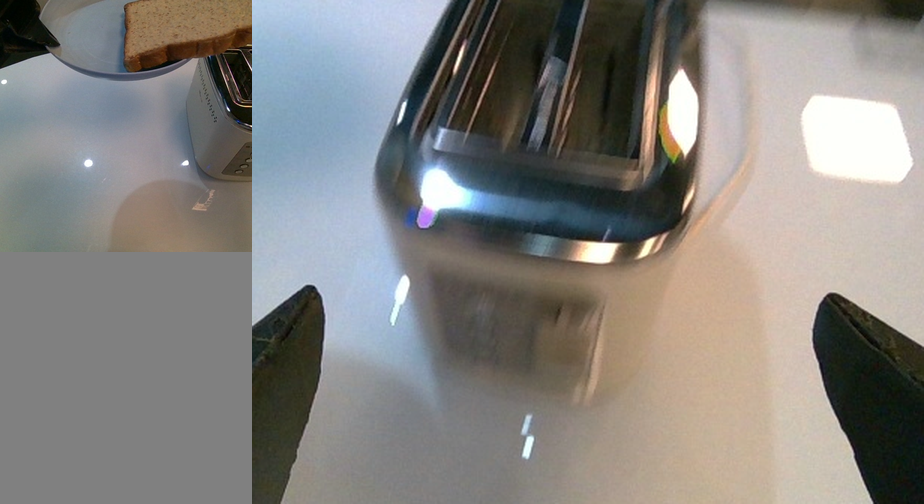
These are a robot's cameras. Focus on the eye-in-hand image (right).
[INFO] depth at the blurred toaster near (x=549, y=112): 0.29 m
